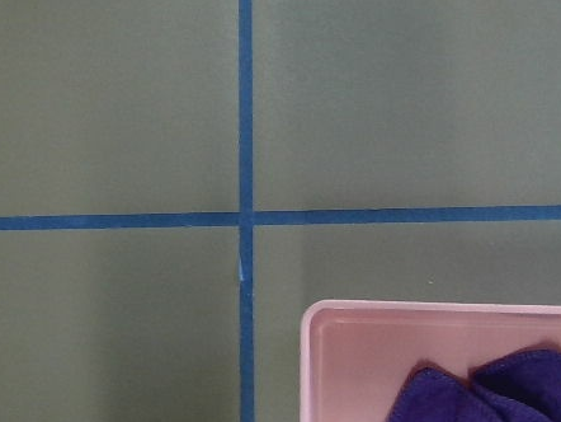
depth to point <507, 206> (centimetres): 41.2
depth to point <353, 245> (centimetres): 41.2
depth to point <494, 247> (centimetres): 40.8
